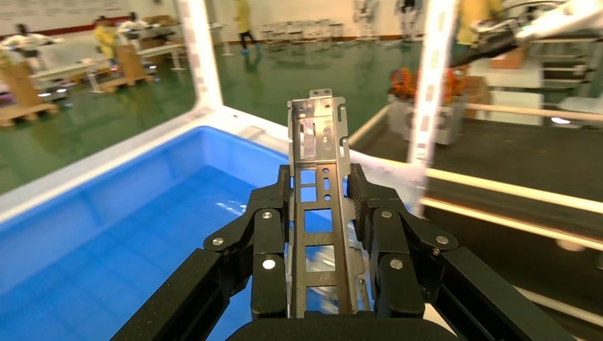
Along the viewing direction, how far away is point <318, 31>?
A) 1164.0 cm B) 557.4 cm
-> B) 557.4 cm
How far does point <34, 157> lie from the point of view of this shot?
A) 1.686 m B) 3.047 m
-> B) 3.047 m
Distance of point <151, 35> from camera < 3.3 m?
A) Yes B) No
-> B) No
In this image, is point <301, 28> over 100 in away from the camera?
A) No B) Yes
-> B) Yes
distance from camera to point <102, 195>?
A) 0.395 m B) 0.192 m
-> A) 0.395 m
